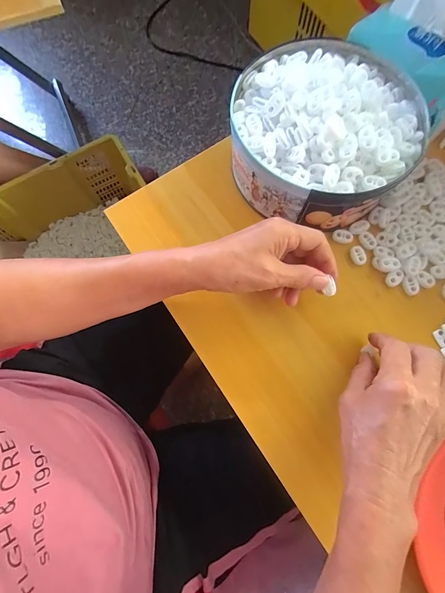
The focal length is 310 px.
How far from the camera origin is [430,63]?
1.033 feet

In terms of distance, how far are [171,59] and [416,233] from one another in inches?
43.19

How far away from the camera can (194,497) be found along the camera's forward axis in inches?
17.27

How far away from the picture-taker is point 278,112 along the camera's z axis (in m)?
0.31

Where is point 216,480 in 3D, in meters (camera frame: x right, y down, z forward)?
(-0.008, 0.266, 0.448)

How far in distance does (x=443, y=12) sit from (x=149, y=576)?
0.64 metres

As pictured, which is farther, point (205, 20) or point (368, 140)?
point (205, 20)

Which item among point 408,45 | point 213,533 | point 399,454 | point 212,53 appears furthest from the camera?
point 212,53

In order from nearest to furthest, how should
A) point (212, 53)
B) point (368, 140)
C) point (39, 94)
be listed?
point (368, 140), point (39, 94), point (212, 53)

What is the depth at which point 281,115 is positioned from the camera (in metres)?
0.31

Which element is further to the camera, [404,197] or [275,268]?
[404,197]

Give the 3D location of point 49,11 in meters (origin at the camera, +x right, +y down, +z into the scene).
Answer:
(-0.251, -0.413, 0.450)

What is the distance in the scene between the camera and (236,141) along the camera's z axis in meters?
0.32

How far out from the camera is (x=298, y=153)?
295 mm

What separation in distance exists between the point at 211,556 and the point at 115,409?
21.9 cm

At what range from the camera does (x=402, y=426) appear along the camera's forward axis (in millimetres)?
235

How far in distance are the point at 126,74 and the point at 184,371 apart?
3.271 feet

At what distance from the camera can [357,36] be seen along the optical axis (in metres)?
0.33

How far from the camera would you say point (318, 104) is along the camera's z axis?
11.46 inches

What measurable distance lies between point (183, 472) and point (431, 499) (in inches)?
12.28

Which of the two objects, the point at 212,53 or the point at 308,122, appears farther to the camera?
the point at 212,53

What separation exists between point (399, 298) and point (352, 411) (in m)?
0.15

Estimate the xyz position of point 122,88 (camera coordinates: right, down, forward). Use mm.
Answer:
(-335, -696, 1039)
